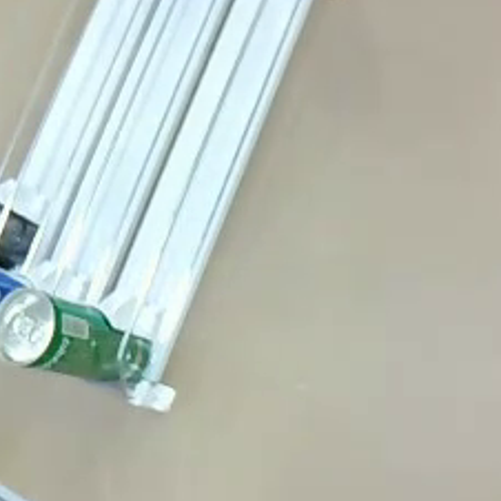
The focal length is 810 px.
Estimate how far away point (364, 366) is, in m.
0.556
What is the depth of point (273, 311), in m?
0.595
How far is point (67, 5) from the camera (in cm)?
75.1
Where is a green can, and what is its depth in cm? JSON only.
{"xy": [47, 333], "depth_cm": 51.1}
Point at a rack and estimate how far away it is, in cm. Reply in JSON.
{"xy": [125, 180], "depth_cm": 66.9}
